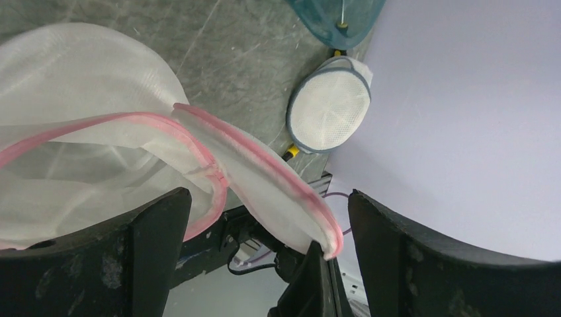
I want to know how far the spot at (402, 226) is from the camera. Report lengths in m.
0.093 m.
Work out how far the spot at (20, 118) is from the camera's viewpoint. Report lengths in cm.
19.5 cm.
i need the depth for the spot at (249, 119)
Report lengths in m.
0.421 m.
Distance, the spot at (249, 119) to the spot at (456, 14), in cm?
48.5 cm.
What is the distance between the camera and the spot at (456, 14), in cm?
56.6 cm.
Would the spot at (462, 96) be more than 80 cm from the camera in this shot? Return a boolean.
False
